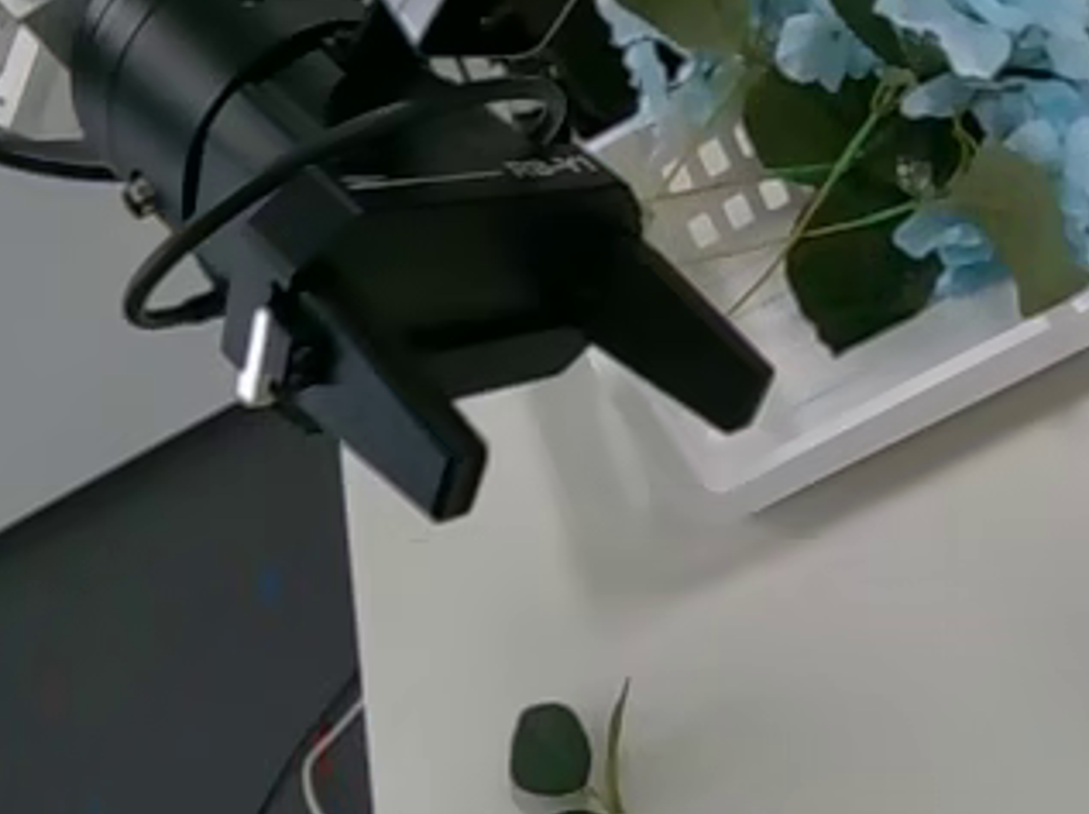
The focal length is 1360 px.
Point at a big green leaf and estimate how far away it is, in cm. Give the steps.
Pixel: (1022, 207)
Edge pixels: (977, 158), (1070, 294)
Size in pixels = √((1070 - 977)² + (294 - 158)²) = 165 px
True size ≈ 8.2 cm
Depth = focal length × true size / size in pixels = 1360 × 8.2 / 165 = 67.6 cm
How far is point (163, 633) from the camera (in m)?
2.282
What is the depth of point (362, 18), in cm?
37.2
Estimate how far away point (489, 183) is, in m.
0.346
